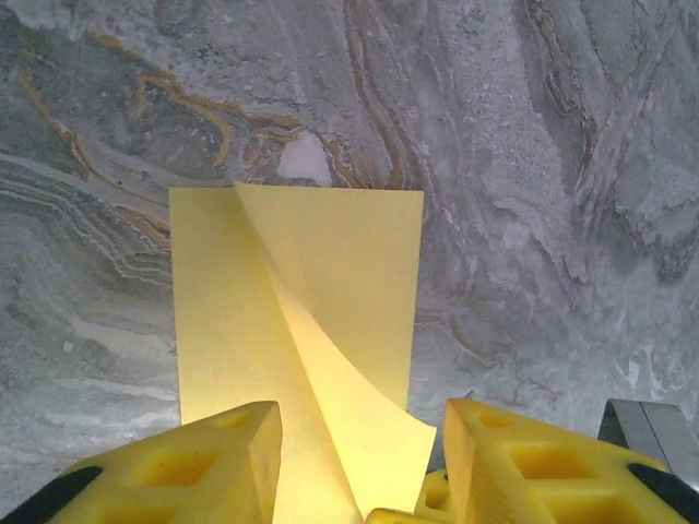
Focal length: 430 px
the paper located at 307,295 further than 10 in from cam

no

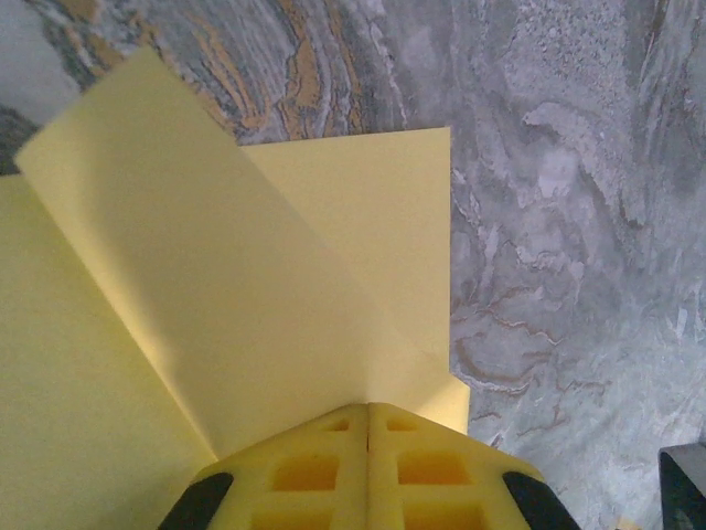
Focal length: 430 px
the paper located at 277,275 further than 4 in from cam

no

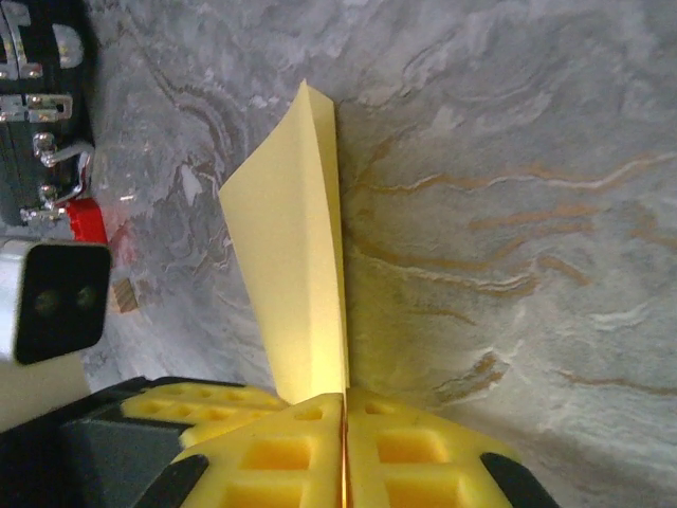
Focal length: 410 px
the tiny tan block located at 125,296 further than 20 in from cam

no

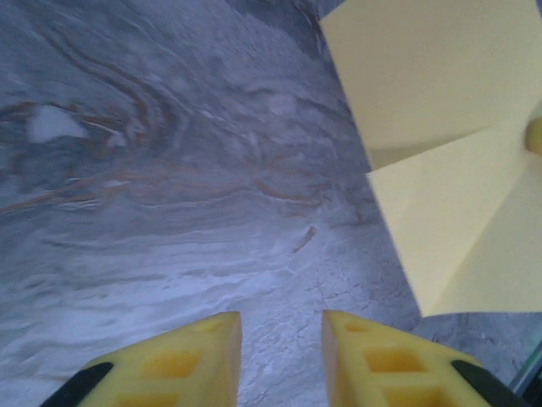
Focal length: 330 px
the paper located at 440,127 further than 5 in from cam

yes

